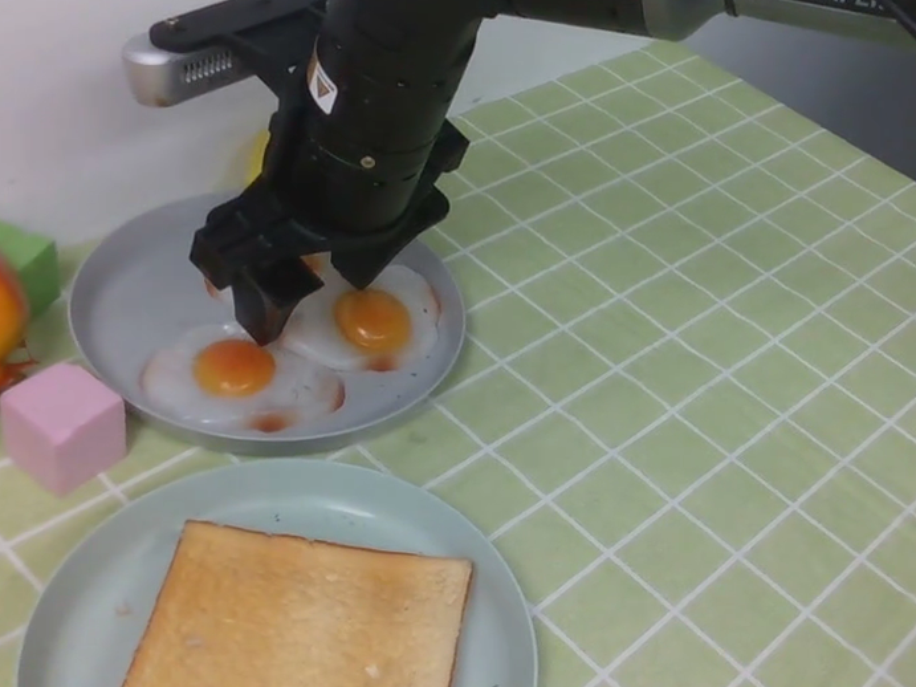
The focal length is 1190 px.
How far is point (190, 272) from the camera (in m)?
0.618
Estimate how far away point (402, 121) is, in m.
0.463
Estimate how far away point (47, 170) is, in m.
0.587
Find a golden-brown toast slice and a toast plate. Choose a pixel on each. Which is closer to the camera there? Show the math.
Golden-brown toast slice: at (292, 667), depth ≈ 43.4 cm
Toast plate: at (333, 501), depth ≈ 51.2 cm
Comparison: 43.4 < 51.2
Closer: golden-brown toast slice
